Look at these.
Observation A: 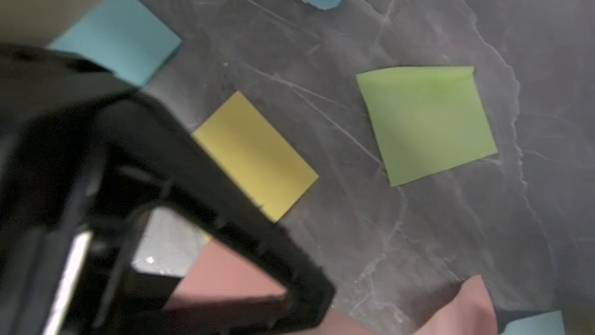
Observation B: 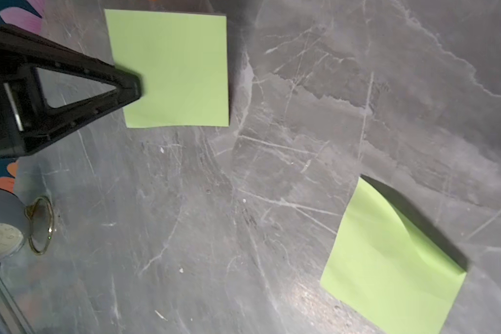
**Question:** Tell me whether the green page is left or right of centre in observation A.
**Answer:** right

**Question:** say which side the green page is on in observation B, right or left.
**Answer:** left

